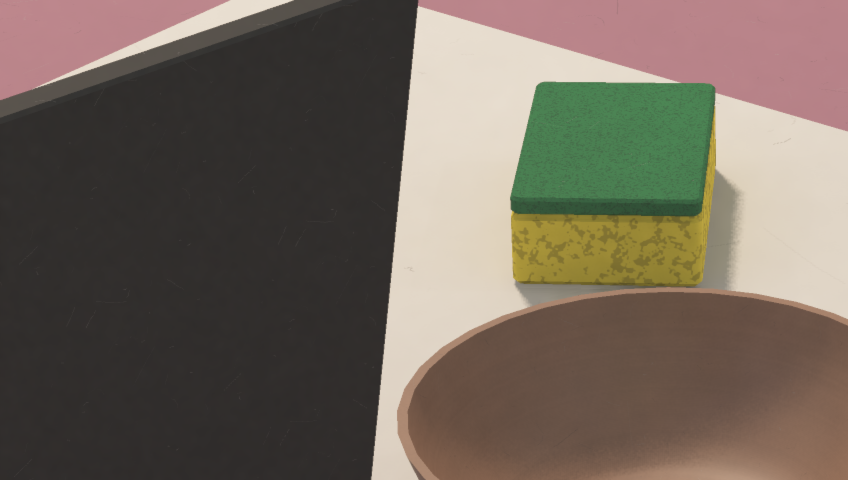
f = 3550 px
So how far away from us is the surface at 573,428 in this picture? Answer in meters. 1.043
What is the distance between the camera and the sponge at 615,184? Answer in meters. 1.153
Distance from camera: which is greater, the surface at 399,271 or the surface at 302,475? surface at 399,271
The surface at 89,55 or the surface at 402,477: which one is nearer the camera? surface at 402,477
Depth of the surface at 527,365 from the viewer? Answer in meters. 1.043
What distance separates the sponge at 615,184 from the surface at 402,477? Answer in meters. 0.151
Checking: how far is the surface at 527,365 from the surface at 573,428? Answer in meters. 0.023
